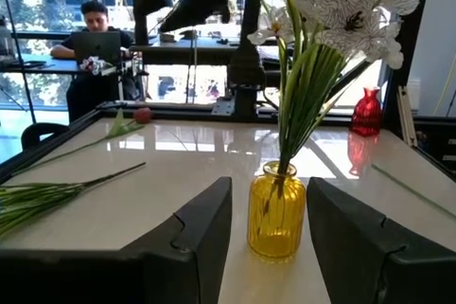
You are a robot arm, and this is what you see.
the red vase at (366,119)_width: 2.5 inches
the yellow vase at (277,190)-the red vase at (366,119) closer to camera: the yellow vase
real length of the red vase at (366,119): 4.8 inches
